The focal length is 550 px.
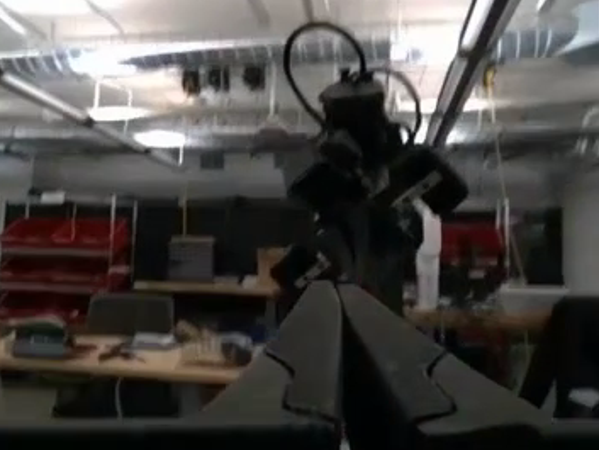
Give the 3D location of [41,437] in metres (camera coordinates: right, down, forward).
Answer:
(-0.017, 0.014, 0.035)

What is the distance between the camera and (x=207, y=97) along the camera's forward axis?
14.944ft

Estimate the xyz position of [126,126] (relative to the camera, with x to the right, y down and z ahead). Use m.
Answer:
(-1.628, -0.924, 5.092)

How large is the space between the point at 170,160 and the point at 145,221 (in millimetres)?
653

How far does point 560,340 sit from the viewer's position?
7.009 ft

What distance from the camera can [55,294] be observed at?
4653mm

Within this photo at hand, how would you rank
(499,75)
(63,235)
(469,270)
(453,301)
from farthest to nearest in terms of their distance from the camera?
(63,235) > (499,75) > (469,270) > (453,301)

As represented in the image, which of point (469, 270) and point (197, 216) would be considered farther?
point (197, 216)

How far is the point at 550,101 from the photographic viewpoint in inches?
161.41

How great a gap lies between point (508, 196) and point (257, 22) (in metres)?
2.706

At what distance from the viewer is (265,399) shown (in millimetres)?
62

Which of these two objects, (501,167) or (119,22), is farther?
(501,167)

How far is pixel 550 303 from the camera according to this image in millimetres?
2259

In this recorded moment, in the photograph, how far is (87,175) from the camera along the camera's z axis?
526.5cm

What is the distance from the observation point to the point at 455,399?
0.062 meters

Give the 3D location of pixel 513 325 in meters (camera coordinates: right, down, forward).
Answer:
(0.877, 0.412, 2.286)

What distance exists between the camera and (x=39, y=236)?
4.835m

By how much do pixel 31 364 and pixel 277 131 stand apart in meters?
3.232

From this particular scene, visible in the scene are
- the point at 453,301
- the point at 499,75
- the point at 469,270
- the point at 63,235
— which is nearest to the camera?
the point at 453,301

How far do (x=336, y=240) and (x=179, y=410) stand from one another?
7.438 feet

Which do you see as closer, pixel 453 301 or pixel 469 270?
pixel 453 301

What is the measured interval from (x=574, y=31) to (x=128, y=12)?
2.991 meters

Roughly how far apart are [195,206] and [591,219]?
3.518m
